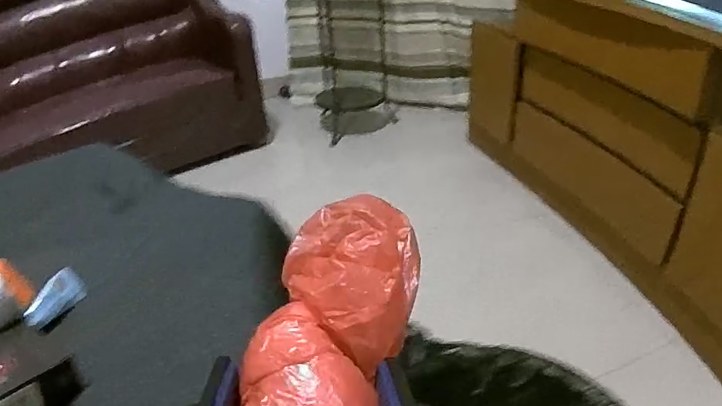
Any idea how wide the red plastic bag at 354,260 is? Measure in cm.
3.9
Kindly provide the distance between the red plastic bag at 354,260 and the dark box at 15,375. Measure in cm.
16.4
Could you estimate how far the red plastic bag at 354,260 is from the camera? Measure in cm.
12.0
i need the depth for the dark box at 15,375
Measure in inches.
7.1
